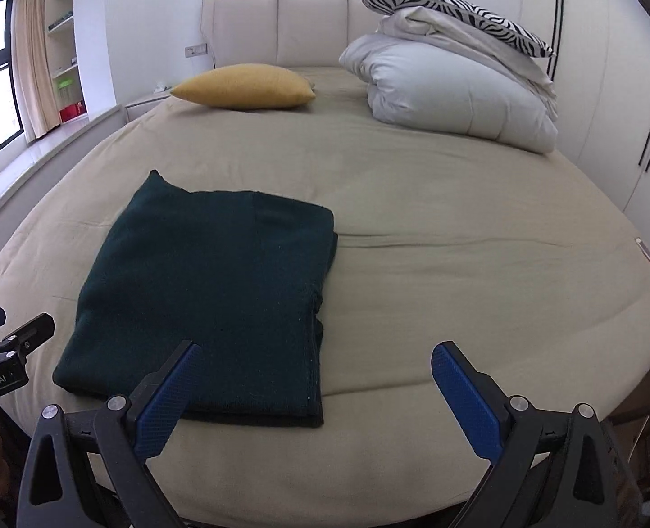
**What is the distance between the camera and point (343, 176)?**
Around 15.2 inches.

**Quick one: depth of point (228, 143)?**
Around 18.2 inches.

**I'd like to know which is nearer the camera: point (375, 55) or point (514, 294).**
Point (514, 294).

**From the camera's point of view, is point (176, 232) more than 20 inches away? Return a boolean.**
False

